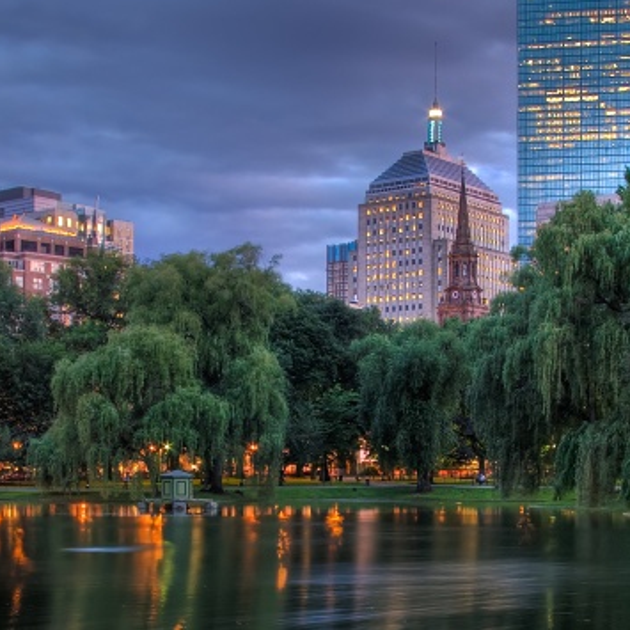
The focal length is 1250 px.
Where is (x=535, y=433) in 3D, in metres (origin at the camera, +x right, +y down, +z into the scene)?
(9.22, 4.99, 52.35)

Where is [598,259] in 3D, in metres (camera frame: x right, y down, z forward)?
(10.90, -2.10, 48.42)

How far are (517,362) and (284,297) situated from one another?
65.1ft

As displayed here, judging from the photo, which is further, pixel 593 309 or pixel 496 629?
pixel 593 309

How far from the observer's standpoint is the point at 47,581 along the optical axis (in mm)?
23277

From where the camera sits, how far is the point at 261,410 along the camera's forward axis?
203 feet

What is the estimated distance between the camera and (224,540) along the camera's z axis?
115 feet

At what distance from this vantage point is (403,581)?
23.5 m

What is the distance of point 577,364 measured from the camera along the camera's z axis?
1925 inches

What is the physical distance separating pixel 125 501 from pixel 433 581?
40163mm

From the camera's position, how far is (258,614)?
724 inches

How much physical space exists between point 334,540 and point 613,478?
16.3m

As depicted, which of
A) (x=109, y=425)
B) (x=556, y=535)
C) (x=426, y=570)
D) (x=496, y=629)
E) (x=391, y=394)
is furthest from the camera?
(x=391, y=394)

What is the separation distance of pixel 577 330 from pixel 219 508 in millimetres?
18099

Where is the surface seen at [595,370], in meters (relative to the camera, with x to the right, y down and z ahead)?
(10.93, 2.15, 48.88)

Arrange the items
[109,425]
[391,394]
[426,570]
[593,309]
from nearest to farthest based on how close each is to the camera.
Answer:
[426,570] < [593,309] < [109,425] < [391,394]

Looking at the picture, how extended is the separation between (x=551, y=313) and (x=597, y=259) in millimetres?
2934

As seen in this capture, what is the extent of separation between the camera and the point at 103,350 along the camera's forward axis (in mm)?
60800

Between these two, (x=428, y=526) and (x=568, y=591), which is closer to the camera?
(x=568, y=591)

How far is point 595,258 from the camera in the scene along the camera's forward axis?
48.7 meters

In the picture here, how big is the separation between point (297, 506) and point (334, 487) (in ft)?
62.9

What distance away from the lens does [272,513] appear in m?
51.5

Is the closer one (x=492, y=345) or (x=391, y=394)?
(x=492, y=345)
